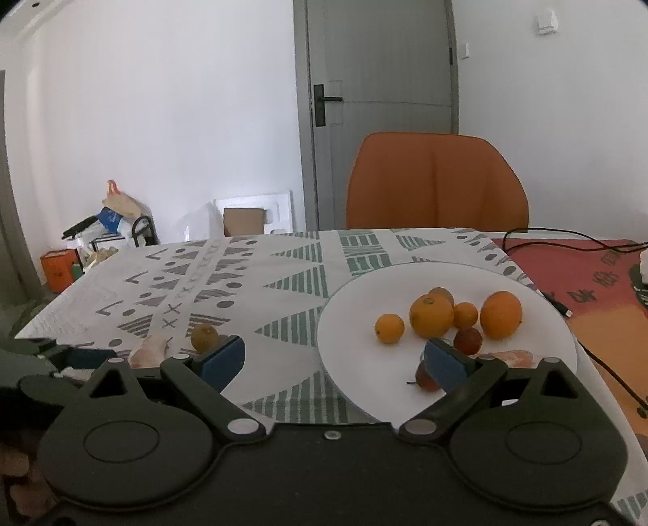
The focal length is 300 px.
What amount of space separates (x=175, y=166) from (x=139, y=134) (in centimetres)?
33.5

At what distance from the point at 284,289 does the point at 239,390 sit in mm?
141

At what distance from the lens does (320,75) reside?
1.338 metres

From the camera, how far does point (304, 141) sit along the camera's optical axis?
4.895 ft

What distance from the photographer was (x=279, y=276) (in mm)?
355

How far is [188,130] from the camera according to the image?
4.716 ft

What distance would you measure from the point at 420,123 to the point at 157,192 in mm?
1583

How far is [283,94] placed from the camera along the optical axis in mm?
1384

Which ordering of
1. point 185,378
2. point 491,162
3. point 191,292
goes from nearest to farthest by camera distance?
point 185,378, point 191,292, point 491,162

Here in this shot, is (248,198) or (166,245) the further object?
(248,198)

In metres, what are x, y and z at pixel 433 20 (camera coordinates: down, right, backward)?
(-1.363, 0.554, -1.179)

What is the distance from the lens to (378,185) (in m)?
0.656

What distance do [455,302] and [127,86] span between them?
6.645 ft

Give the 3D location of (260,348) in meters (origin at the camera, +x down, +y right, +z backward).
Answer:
(0.069, -0.062, -0.247)

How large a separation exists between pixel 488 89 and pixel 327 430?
1.493 meters

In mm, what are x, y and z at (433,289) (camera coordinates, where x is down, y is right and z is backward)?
(20, 93, -270)

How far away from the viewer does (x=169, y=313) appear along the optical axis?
0.286m

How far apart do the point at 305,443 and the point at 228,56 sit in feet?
5.831

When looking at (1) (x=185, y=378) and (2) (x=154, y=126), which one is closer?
(1) (x=185, y=378)

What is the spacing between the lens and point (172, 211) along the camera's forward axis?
1639mm

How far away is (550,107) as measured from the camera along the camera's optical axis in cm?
70.1

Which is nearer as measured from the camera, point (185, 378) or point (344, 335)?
point (185, 378)

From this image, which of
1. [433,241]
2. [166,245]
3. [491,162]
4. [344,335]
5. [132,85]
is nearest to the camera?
[344,335]
